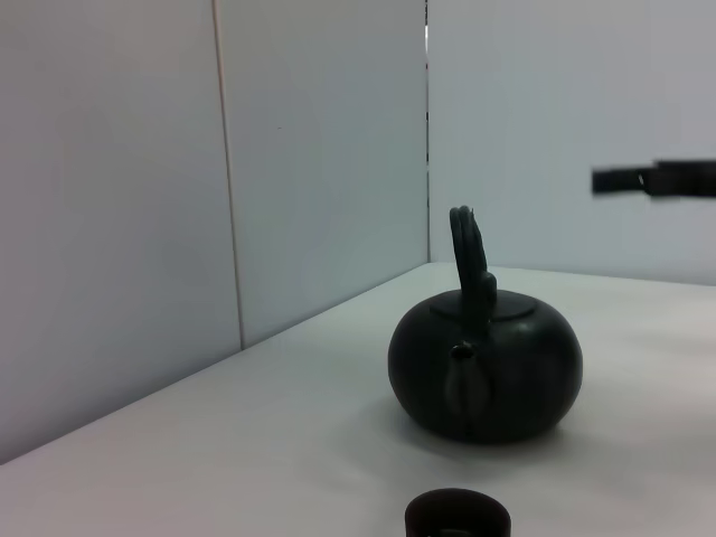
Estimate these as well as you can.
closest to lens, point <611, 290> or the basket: can't see any basket
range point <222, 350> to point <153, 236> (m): 0.139
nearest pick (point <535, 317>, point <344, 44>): point <535, 317>
